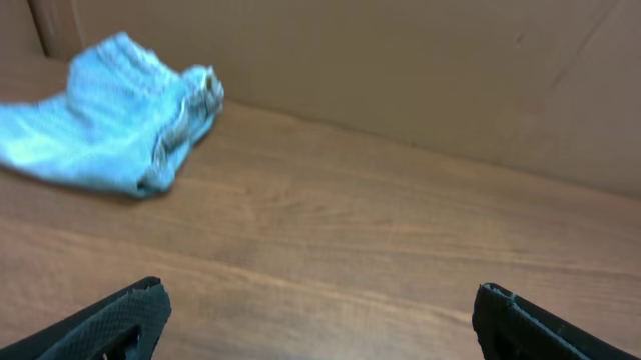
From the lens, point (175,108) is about 38.8 cm away.
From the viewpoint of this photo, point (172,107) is 38.8 cm away.
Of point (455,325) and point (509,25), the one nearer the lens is point (455,325).
